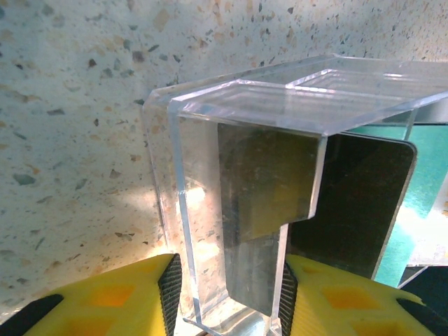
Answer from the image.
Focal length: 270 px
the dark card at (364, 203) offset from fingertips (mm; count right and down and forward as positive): (44, -23, 6)
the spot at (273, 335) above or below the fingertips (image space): below
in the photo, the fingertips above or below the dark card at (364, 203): below
